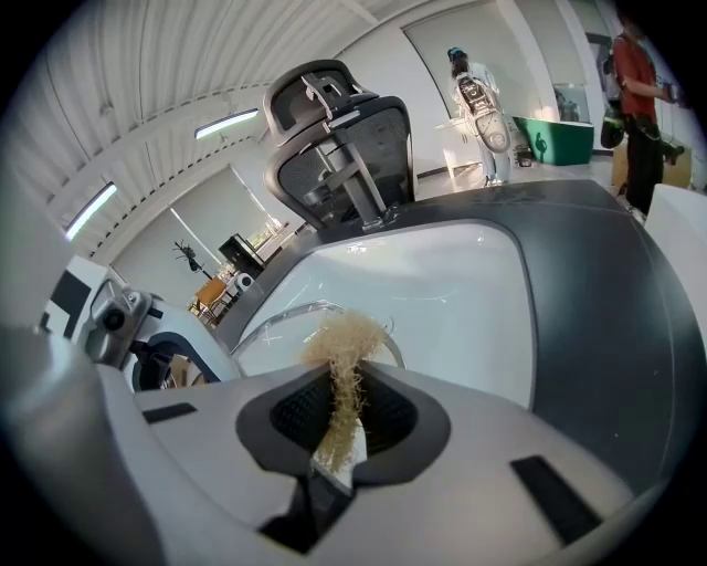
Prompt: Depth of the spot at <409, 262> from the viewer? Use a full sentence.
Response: From where the picture was taken, the spot at <409, 262> is about 27.3 cm away.

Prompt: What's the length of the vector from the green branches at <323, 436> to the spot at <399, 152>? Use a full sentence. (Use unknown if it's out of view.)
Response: unknown

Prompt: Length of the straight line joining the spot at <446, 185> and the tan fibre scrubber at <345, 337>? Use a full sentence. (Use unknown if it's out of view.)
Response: From the spot at <446, 185> to the tan fibre scrubber at <345, 337> it is 281.8 cm.

